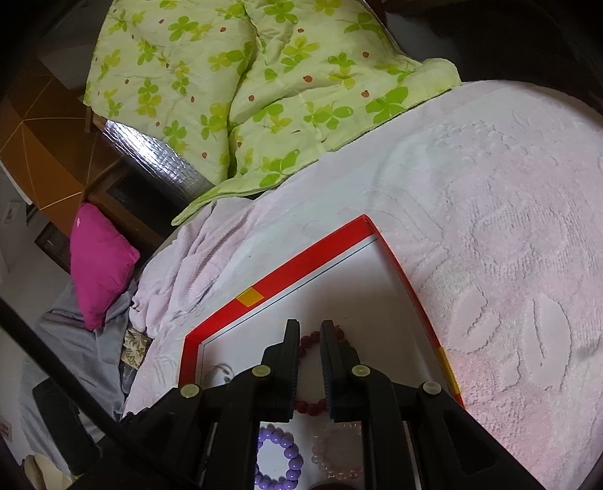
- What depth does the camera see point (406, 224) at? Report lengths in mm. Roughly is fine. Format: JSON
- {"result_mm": 184}
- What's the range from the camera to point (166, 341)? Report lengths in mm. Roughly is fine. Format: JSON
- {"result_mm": 413}
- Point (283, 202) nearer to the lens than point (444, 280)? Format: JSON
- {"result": false}
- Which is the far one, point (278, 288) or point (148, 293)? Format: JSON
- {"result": "point (148, 293)"}
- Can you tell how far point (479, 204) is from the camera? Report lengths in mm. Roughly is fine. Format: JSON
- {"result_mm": 146}
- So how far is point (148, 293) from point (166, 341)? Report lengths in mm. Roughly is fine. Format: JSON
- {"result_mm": 150}
